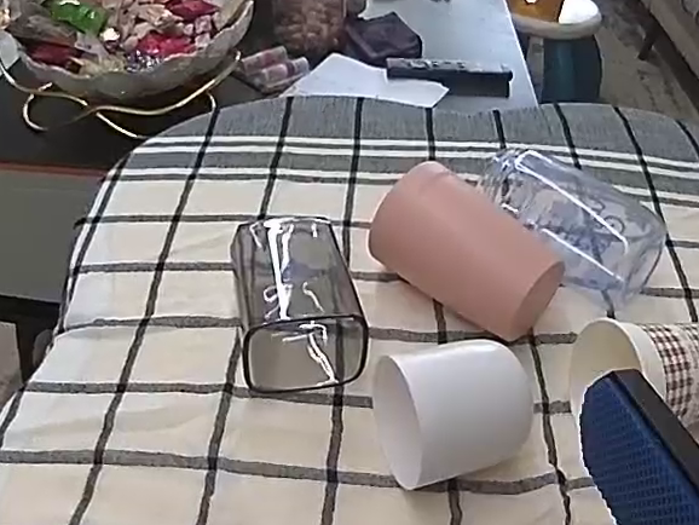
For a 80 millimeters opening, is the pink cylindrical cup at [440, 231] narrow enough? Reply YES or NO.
YES
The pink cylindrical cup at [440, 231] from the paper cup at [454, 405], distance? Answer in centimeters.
13 centimeters
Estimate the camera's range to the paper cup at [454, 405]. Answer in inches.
12 inches
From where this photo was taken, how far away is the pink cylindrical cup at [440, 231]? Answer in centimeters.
43 centimeters
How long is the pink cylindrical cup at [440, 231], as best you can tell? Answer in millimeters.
116 millimeters
